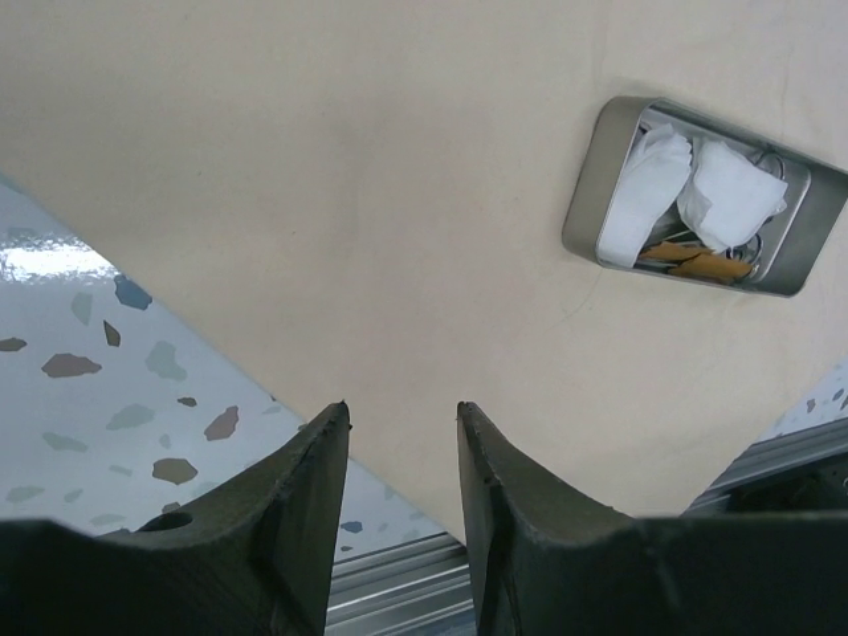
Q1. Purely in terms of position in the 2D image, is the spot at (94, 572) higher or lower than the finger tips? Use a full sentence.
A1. The spot at (94, 572) is lower in the 2D image.

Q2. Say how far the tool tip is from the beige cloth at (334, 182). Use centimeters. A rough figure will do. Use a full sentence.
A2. Measured from the fingertips, the beige cloth is 13 centimetres away.

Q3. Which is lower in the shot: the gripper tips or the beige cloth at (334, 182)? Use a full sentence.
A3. The gripper tips are lower in the shot.

